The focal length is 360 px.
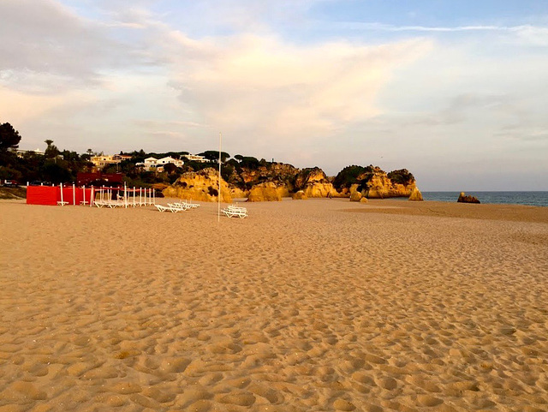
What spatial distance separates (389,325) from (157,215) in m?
17.1

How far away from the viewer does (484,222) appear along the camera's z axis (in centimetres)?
2383

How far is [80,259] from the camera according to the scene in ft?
27.7

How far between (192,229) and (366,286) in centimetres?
959

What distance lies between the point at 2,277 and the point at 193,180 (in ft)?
122

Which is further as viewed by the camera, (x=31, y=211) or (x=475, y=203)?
(x=475, y=203)

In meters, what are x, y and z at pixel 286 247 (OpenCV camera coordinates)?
(0.40, 1.34, 11.51)

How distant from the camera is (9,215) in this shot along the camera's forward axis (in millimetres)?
16016

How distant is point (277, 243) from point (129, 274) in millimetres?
5797

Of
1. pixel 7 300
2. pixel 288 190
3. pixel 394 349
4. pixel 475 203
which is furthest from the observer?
pixel 288 190

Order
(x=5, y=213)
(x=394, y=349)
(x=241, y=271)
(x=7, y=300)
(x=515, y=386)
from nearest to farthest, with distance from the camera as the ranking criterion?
(x=515, y=386) → (x=394, y=349) → (x=7, y=300) → (x=241, y=271) → (x=5, y=213)

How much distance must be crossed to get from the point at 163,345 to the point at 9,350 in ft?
5.29

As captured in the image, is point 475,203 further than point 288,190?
No

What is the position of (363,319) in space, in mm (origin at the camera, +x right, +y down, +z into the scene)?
(1353, 1709, 5449)

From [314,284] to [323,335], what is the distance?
2520 millimetres

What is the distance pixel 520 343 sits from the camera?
15.4ft

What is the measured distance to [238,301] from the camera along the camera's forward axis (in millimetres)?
6047

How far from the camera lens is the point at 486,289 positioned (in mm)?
7395

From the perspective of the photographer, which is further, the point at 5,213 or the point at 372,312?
the point at 5,213

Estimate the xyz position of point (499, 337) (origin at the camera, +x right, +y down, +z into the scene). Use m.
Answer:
(3.08, 1.79, 4.92)

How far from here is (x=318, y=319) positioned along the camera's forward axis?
17.6 feet

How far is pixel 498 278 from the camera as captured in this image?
8336mm

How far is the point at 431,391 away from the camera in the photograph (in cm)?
353
